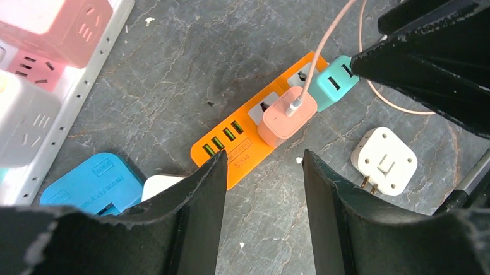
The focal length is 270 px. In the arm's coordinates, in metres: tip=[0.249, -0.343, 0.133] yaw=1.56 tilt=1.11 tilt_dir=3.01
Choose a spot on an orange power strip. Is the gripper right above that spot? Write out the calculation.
Orange power strip: pixel (234, 137)
Where the gripper would land: (241, 168)
Offset right in the picture ≈ -0.007 m
Offset up in the picture ≈ 0.027 m
Picture right, in the arm's axes = (cos(yaw), sin(yaw)) = (cos(1.56), sin(1.56)) = (0.011, 1.000)
Picture up, in the arm's axes = (-sin(yaw), cos(yaw)) = (-1.000, 0.011)
Move = offset right * picture right + offset up * picture up = -0.007 * (0.011, 1.000) + 0.027 * (-1.000, 0.011) = (-0.027, -0.007) m
Goal = tip + move = (0.249, -0.343) + (-0.027, -0.007) = (0.222, -0.350) m
Length of the move = sqrt((-0.027)^2 + (-0.007)^2) = 0.028 m
Lined up (within 0.02 m)? 0.028 >= 0.02, so no
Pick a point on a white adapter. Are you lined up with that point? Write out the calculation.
White adapter: pixel (382, 157)
Where the gripper would land: (241, 168)
Offset right in the picture ≈ 0.153 m
Offset up in the picture ≈ 0.015 m
Picture right, in the arm's axes = (cos(yaw), sin(yaw)) = (cos(1.56), sin(1.56)) = (0.011, 1.000)
Picture up, in the arm's axes = (-sin(yaw), cos(yaw)) = (-1.000, 0.011)
Move = offset right * picture right + offset up * picture up = 0.153 * (0.011, 1.000) + 0.015 * (-1.000, 0.011) = (-0.013, 0.153) m
Goal = tip + move = (0.249, -0.343) + (-0.013, 0.153) = (0.236, -0.190) m
Length of the move = sqrt((-0.013)^2 + 0.153^2) = 0.154 m
Lined up (within 0.02 m)? 0.154 >= 0.02, so no
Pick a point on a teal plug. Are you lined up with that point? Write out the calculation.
Teal plug: pixel (331, 85)
Where the gripper would land: (241, 168)
Offset right in the picture ≈ 0.063 m
Offset up in the picture ≈ 0.064 m
Picture right, in the arm's axes = (cos(yaw), sin(yaw)) = (cos(1.56), sin(1.56)) = (0.011, 1.000)
Picture up, in the arm's axes = (-sin(yaw), cos(yaw)) = (-1.000, 0.011)
Move = offset right * picture right + offset up * picture up = 0.063 * (0.011, 1.000) + 0.064 * (-1.000, 0.011) = (-0.063, 0.064) m
Goal = tip + move = (0.249, -0.343) + (-0.063, 0.064) = (0.186, -0.279) m
Length of the move = sqrt((-0.063)^2 + 0.064^2) = 0.090 m
Lined up (within 0.02 m)? 0.090 >= 0.02, so no
